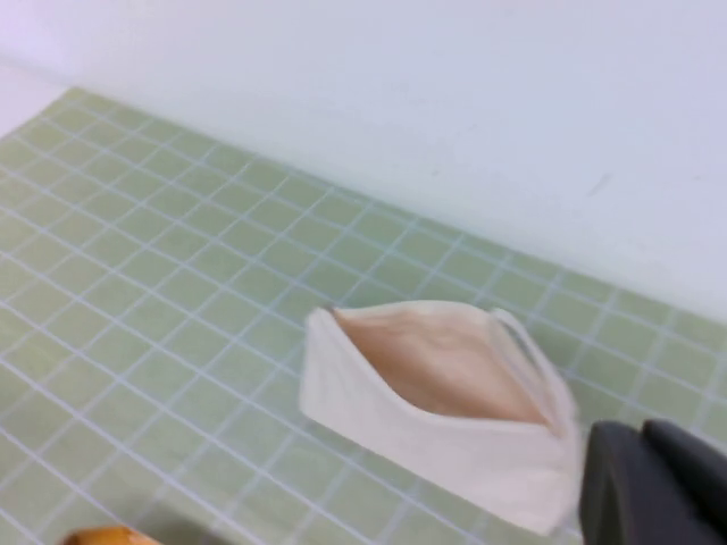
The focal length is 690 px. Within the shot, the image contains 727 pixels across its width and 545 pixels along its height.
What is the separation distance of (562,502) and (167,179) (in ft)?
1.682

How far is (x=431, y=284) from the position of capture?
63.1cm

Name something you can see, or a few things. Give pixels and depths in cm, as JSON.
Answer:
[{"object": "cream fabric zip pencil case", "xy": [437, 397], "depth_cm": 50.8}]

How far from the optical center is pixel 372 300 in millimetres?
616

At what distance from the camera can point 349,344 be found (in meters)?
0.438

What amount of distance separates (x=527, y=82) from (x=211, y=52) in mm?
336

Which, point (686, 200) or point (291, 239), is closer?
point (686, 200)

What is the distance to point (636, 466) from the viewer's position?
0.319 ft

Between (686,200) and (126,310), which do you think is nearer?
(686,200)

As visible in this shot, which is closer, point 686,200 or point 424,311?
point 424,311

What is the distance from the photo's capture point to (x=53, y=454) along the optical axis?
50.8 centimetres

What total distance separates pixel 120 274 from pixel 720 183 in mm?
510

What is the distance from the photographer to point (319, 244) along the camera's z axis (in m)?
0.668

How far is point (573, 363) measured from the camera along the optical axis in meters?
0.567

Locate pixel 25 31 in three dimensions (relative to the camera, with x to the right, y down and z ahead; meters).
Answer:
(-0.411, -0.314, 0.851)

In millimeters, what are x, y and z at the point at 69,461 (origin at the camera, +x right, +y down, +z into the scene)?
(-211, 127, 504)

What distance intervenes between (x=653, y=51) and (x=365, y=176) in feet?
1.005

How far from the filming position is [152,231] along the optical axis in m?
0.681
